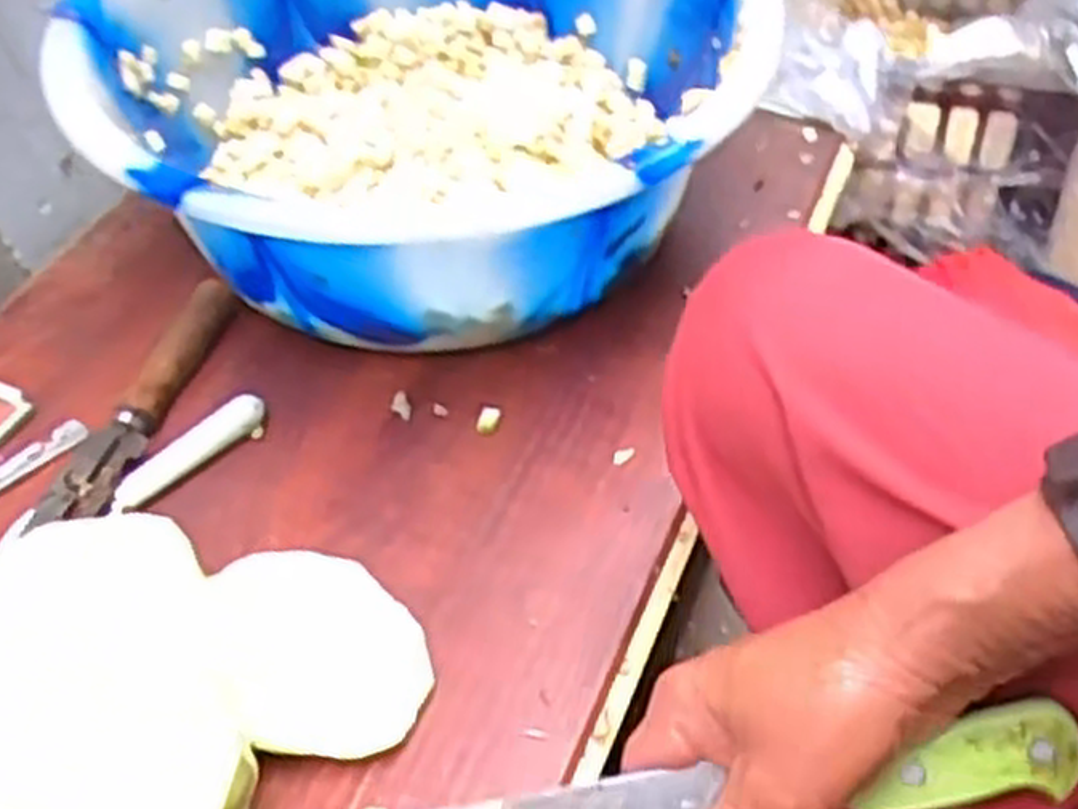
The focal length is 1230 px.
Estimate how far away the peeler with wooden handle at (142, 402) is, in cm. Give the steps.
Opposite edges: (219, 279), (34, 529)
Physical size ≈ 15.3 cm
Size in pixels = √((219 − 34)² + (529 − 279)²) = 311 px
Distance = focal length × physical size ÷ size in pixels = 1230 × 15.3 ÷ 311 = 60.5 cm
